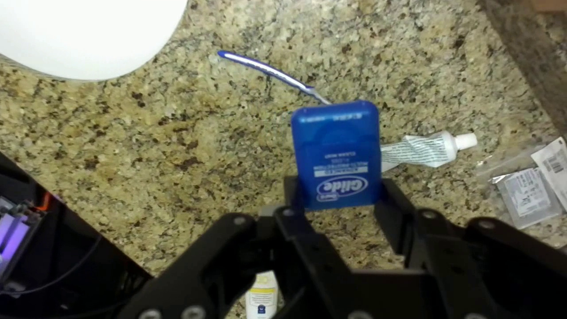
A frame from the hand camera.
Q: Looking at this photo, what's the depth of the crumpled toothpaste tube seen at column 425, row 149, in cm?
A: 36 cm.
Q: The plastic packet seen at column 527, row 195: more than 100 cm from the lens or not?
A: No
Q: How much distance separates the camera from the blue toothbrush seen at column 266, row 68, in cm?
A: Close to 36 cm.
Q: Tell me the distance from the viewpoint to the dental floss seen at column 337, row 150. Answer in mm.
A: Looks like 155 mm.
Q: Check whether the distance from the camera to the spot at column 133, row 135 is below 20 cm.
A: No
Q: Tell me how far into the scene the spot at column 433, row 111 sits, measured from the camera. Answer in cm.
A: The spot at column 433, row 111 sits about 38 cm away.
